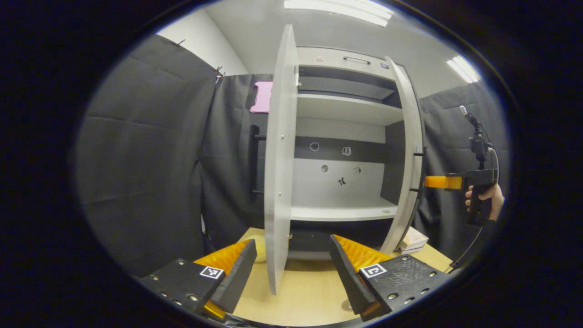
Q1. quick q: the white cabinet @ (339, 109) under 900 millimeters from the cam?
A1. Yes

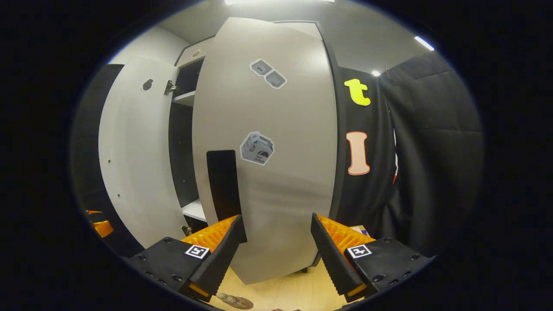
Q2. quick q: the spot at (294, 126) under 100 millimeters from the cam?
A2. No

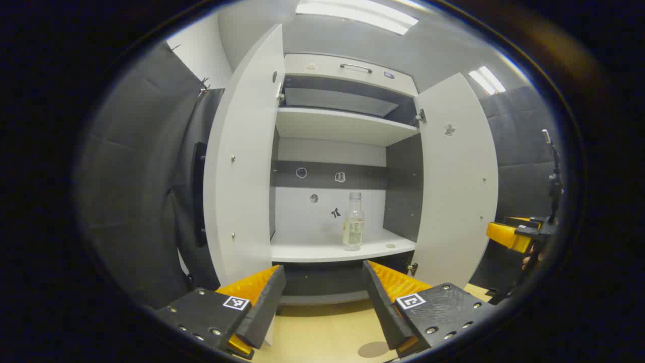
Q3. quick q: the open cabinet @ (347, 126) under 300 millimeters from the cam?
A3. No

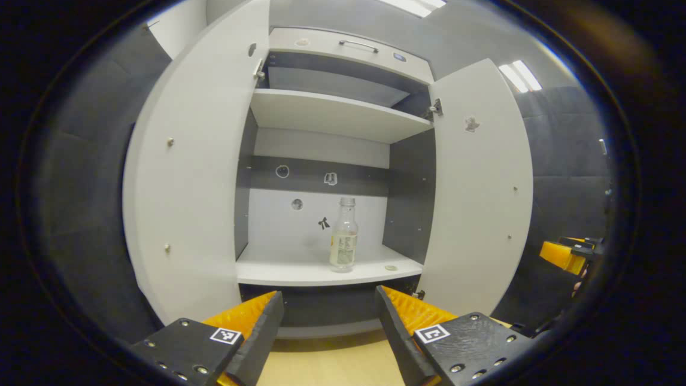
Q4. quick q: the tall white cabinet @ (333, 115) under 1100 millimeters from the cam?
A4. Yes

